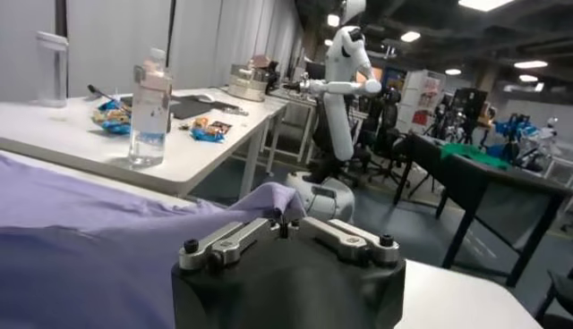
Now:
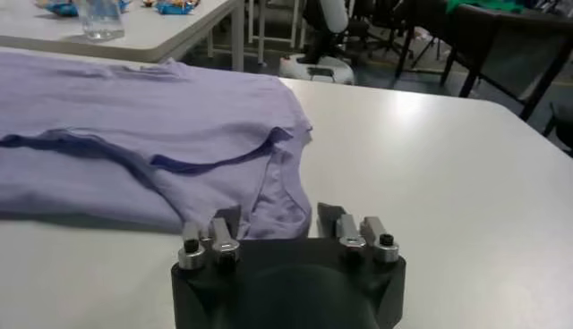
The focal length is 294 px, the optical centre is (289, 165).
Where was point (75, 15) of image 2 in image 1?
[124, 134]
